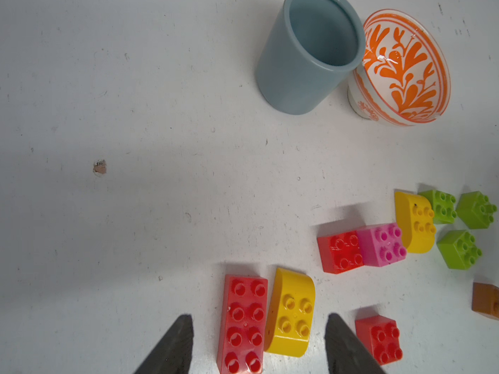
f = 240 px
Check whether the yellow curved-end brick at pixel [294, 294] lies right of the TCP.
Yes
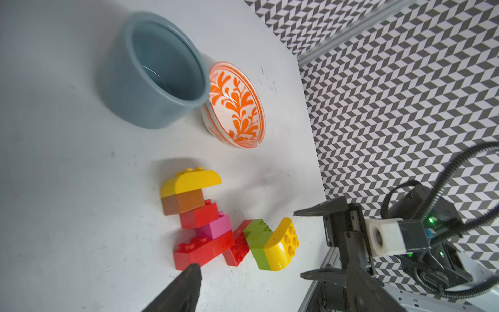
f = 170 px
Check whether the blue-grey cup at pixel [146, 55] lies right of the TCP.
No
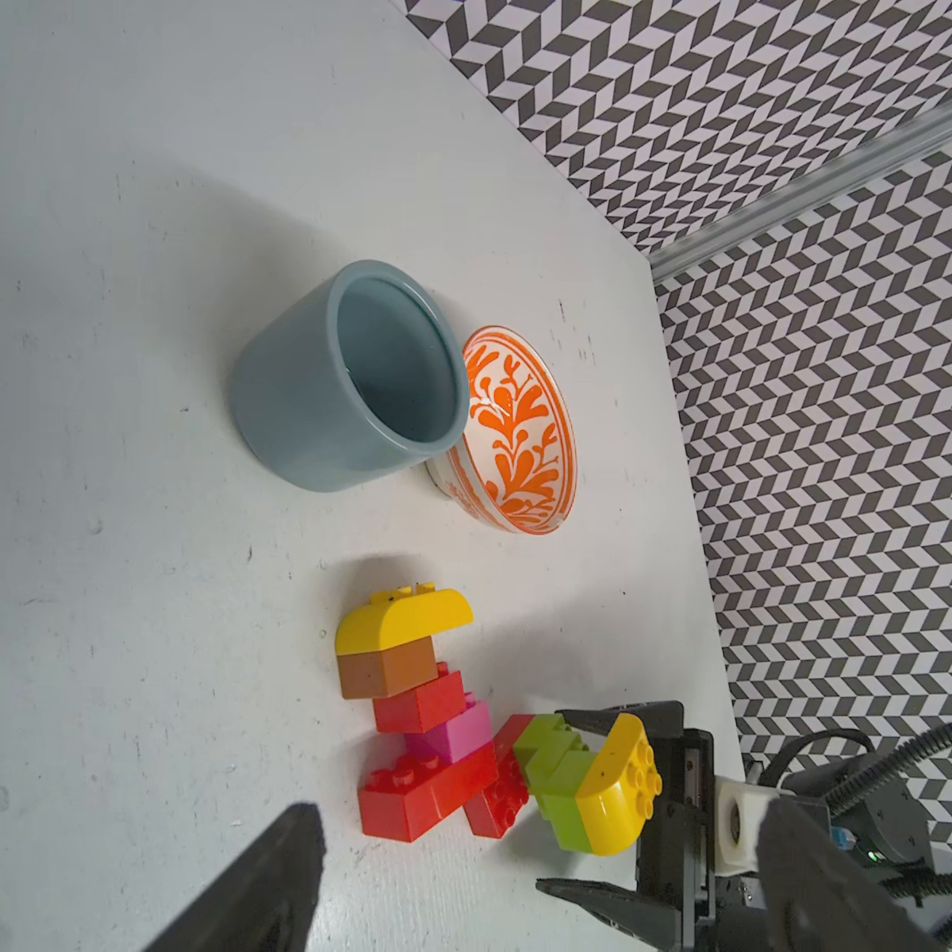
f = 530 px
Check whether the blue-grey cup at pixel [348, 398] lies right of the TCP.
No
